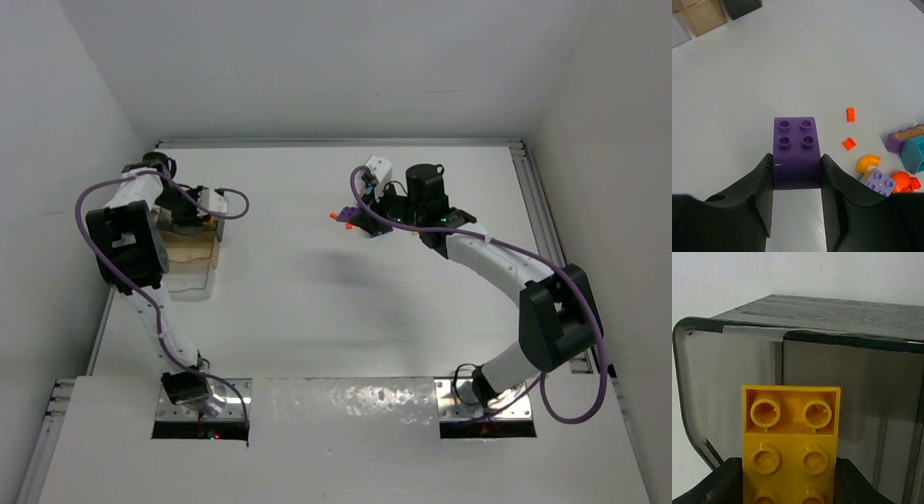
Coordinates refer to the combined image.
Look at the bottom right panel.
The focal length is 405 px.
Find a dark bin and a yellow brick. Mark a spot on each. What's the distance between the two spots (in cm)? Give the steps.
Dark bin: at (884, 346), depth ≈ 10.1 cm
Yellow brick: at (791, 429), depth ≈ 13.3 cm
Gap across the image ≈ 3.2 cm
Depth gap = 13.3 - 10.1 = 3.2 cm
Distance = √(gap across the image² + depth gap²) = √(3.2² + 3.2²) = 4.5 cm
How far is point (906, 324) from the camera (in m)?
0.12
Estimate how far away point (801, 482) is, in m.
0.13
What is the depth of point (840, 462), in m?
0.14
